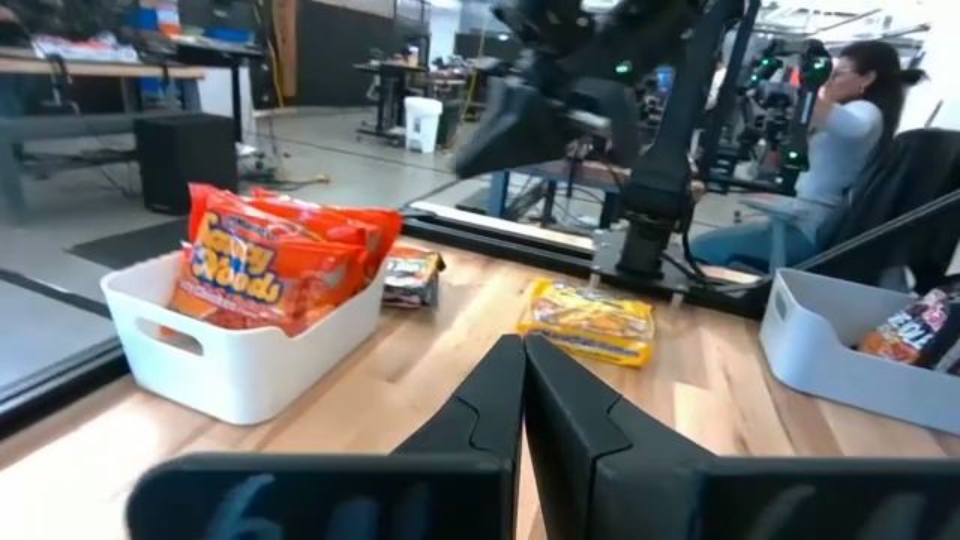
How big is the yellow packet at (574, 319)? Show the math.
Actual size ≈ 12.7 cm
Opposite edges: (528, 308), (653, 338)
Size in pixels = √((653 - 528)² + (338 - 308)²) = 129 px
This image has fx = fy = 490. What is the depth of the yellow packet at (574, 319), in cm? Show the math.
Distance = focal length · actual size / size in pixels = 490 · 12.7 / 129 = 48.2 cm
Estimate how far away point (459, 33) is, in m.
5.472
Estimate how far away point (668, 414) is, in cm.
41.0
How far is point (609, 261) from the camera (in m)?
0.674
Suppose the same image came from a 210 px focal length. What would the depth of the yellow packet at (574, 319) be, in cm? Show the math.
Distance = focal length · actual size / size in pixels = 210 · 12.7 / 129 = 20.7 cm
